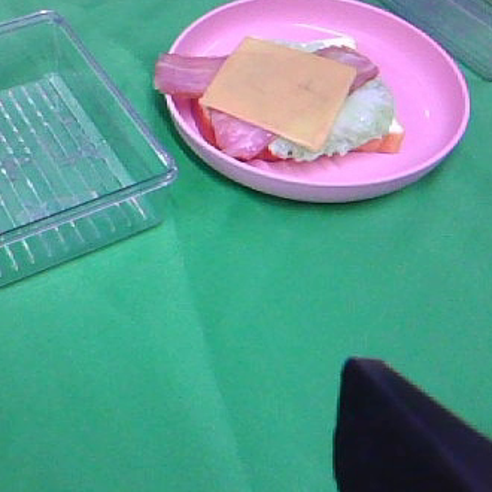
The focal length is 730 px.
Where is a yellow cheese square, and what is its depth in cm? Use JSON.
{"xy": [287, 90], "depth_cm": 49.2}
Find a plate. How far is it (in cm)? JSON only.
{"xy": [422, 75], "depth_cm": 54.3}
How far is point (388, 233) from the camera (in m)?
0.464
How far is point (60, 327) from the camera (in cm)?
41.8
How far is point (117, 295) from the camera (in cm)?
43.2
